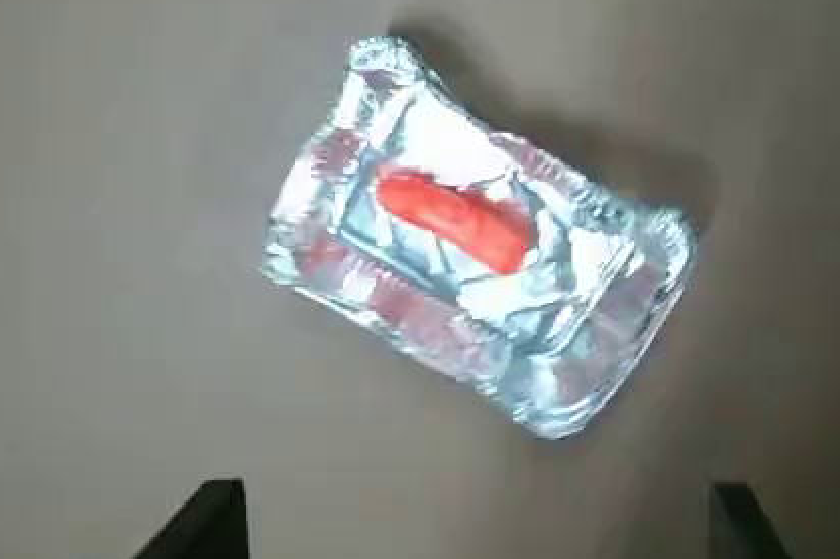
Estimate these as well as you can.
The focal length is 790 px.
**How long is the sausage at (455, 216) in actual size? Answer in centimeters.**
9.2 centimeters.

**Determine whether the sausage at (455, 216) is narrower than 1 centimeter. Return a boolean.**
False

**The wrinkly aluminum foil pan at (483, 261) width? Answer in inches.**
5.5 inches.

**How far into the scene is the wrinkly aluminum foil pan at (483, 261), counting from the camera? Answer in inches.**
18.2 inches.

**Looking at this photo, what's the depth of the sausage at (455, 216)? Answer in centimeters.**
45.3 centimeters.

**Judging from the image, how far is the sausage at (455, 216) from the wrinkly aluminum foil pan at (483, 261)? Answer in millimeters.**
32 millimeters.

